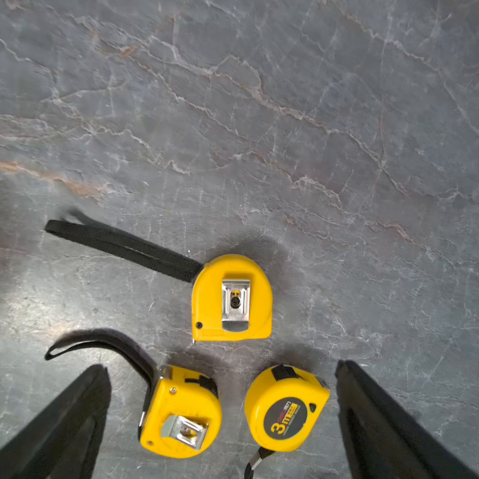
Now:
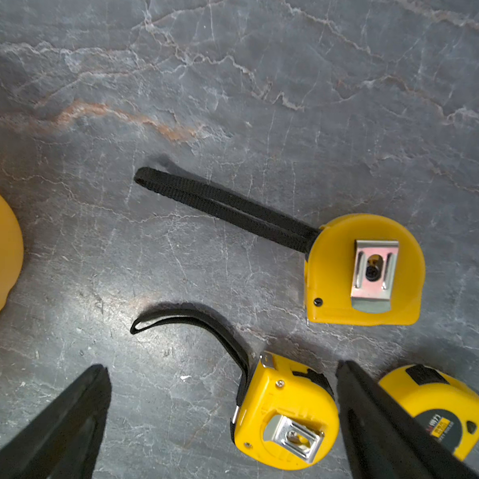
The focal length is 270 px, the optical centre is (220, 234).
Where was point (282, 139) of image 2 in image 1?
[173, 196]
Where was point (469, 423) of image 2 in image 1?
[311, 405]
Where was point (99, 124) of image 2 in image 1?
[12, 179]
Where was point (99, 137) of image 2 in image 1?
[12, 190]
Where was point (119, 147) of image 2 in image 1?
[31, 199]
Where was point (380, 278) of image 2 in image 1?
[240, 306]
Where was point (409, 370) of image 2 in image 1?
[273, 370]
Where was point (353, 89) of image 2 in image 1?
[226, 160]
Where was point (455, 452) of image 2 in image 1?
[303, 427]
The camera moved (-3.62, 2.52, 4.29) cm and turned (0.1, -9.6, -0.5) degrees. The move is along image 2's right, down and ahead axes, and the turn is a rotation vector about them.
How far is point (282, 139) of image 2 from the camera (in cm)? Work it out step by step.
Same point in image 1: (173, 196)
Lens distortion: small, but non-square pixels can throw off triangulation
Estimated depth ≈ 15.5 cm
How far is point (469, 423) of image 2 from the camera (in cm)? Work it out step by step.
Same point in image 1: (311, 405)
Lens distortion: small, but non-square pixels can throw off triangulation
Estimated depth ≈ 15.0 cm
